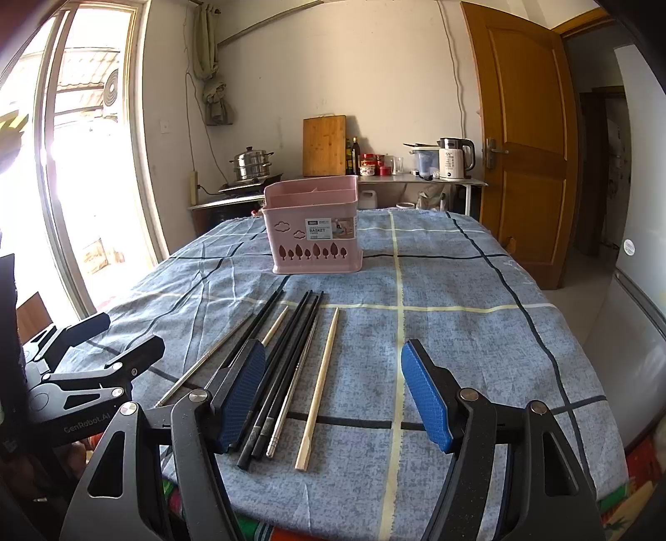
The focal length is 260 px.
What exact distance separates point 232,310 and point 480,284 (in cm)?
34.7

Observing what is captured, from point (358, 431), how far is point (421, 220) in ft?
1.806

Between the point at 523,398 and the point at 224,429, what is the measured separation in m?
0.223

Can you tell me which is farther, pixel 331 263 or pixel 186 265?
pixel 186 265

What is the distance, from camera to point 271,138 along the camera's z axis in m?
1.677

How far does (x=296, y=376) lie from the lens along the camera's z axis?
22.4 centimetres

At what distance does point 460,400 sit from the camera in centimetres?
6.9

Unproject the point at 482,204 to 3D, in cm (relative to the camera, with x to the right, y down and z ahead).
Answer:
(89.7, -44.3, 128.5)

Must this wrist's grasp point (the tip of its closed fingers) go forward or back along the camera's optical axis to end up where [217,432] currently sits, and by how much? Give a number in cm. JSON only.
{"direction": "back", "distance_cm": 6.9}

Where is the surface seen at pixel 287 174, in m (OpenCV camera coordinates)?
(-0.331, -0.782, 1.789)

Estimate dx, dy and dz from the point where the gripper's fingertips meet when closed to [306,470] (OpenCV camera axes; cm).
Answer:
(-1.9, 9.6, 1.2)

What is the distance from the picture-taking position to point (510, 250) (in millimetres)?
1365

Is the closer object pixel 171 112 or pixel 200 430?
pixel 200 430

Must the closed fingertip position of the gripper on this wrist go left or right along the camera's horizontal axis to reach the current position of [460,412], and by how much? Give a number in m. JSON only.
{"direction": "right", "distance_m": 0.040}

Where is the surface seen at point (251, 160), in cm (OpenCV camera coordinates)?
(-51.3, -76.9, 146.7)

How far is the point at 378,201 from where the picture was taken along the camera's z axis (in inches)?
66.97

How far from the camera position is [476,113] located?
1291 millimetres

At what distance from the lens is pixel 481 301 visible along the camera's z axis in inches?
11.33

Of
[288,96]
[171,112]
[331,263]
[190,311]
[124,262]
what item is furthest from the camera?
[124,262]

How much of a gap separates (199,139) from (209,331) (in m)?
1.778

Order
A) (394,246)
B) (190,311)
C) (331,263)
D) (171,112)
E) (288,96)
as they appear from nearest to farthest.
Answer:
(190,311) → (331,263) → (394,246) → (171,112) → (288,96)

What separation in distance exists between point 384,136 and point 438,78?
2.046 feet

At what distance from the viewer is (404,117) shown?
1.439 m

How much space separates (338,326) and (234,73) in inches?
85.40

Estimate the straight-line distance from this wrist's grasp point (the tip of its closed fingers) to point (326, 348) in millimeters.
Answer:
125

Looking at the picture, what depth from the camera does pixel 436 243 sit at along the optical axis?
1.524 ft

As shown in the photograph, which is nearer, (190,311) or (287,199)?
(190,311)
